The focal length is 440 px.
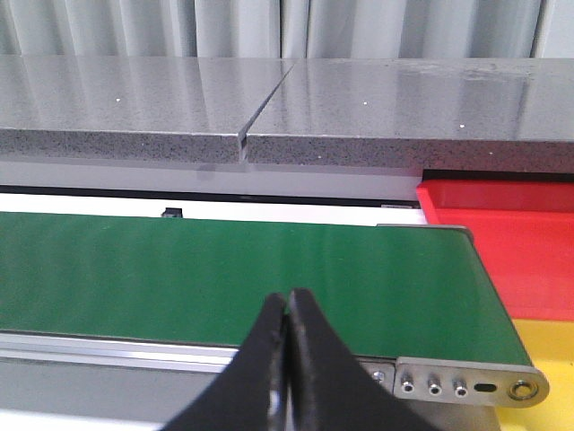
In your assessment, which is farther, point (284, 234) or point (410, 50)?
point (410, 50)

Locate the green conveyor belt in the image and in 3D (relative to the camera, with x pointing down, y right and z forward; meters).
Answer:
(223, 275), at (0.051, -0.044, 0.320)

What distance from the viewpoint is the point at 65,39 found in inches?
49.42

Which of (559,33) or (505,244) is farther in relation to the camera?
(559,33)

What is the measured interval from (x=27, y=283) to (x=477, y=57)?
1.153 m

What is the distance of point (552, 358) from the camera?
1.087 ft

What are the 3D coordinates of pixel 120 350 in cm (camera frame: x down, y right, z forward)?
(8.7, -9.8, 26.7)

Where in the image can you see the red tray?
(503, 242)

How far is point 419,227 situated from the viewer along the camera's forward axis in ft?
1.232

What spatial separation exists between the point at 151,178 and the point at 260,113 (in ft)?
0.584

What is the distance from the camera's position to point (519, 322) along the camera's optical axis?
0.329 m

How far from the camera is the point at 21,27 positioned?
1233mm

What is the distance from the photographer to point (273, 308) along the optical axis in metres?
0.104

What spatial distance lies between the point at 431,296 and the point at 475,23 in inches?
40.31

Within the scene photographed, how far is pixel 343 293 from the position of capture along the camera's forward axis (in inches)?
11.81

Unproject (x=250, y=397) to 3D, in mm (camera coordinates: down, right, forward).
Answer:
(30, -5, 70)

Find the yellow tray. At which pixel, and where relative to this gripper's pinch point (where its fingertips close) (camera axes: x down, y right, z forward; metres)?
(546, 360), offset (0.084, 0.192, 0.215)

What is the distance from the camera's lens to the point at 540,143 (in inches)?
19.26

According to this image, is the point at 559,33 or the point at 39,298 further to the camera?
the point at 559,33

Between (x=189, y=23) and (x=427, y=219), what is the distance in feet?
3.097
